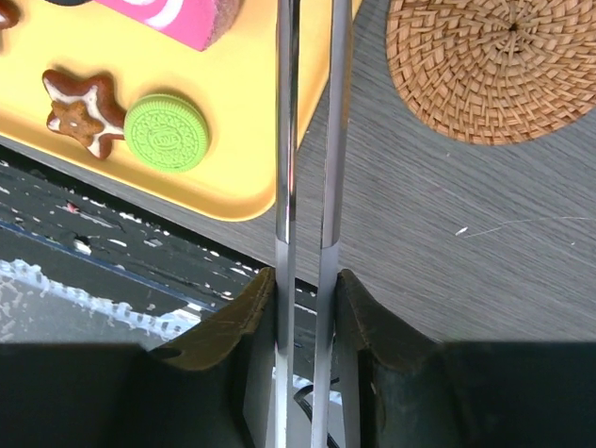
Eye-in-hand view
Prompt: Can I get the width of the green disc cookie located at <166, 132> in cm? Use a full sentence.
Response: In reality, the green disc cookie located at <166, 132> is 4.4 cm wide.

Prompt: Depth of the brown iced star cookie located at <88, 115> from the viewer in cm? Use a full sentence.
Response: The camera sees the brown iced star cookie located at <88, 115> at a depth of 21.5 cm.

